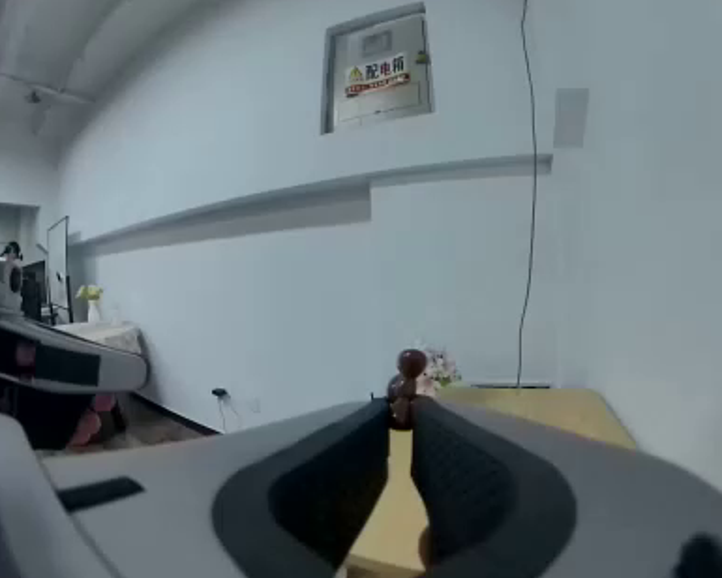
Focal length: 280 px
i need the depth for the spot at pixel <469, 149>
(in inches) It's 32.1 in away.
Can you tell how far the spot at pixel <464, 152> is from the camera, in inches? Roughly 32.4 in.
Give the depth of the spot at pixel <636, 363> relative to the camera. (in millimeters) Its depth is about 484 mm.
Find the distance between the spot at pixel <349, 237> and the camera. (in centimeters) I'd estimate 119.2 cm.
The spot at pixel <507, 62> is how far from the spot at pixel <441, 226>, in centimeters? About 63.3 cm.
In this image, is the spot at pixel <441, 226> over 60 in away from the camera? nope
